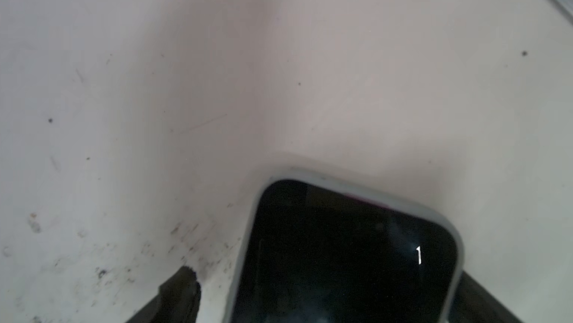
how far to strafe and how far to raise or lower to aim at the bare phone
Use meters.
right by 0.011 m / up by 0.010 m
